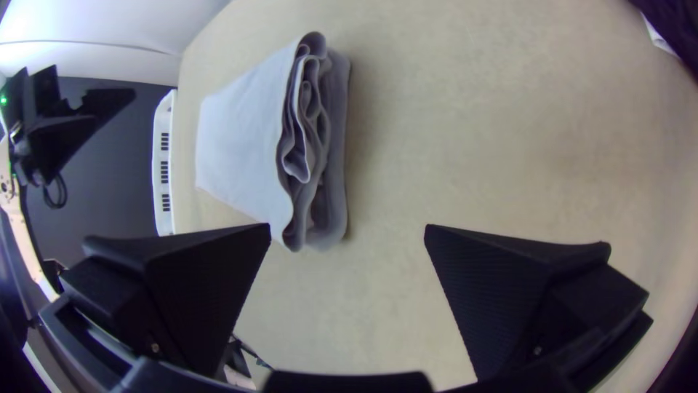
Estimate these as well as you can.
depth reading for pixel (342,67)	233 millimetres
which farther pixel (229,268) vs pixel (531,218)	Pixel (531,218)
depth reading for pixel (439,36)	181 millimetres
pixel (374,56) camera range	218 millimetres
